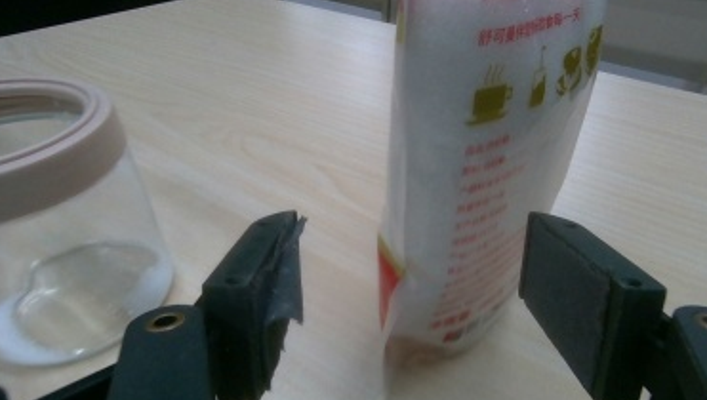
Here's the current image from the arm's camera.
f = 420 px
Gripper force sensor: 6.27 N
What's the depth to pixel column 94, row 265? 16 cm
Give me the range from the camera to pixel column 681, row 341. 6 cm
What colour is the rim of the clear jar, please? Pale pink.
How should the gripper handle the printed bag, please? Please grip it gently around the middle and keep it upright so that it doesn't tear or spill.
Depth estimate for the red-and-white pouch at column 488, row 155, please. 11 cm
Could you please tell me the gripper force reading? It is 6.27 N.
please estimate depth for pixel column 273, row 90 40 cm
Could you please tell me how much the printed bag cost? Sorry, the photo can't show that.
